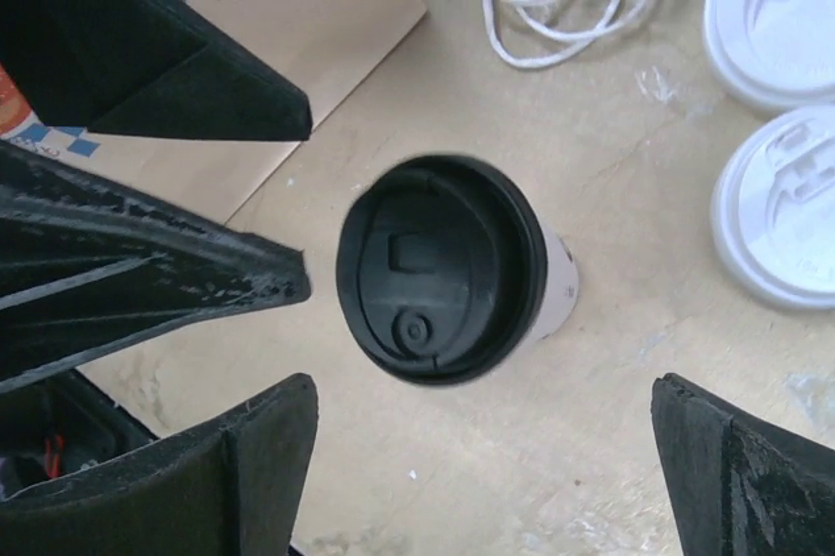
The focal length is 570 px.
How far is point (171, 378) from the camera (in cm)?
43.8
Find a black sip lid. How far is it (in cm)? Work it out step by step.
Location: (443, 243)
Opposite edges: (441, 156), (441, 385)
Apparent span = 385 - 156 = 229 px
True span ≈ 8.3 cm
Depth = focal length · true span / apparent span = 570 · 8.3 / 229 = 20.7 cm
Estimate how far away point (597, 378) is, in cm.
30.8
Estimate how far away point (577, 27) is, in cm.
30.9
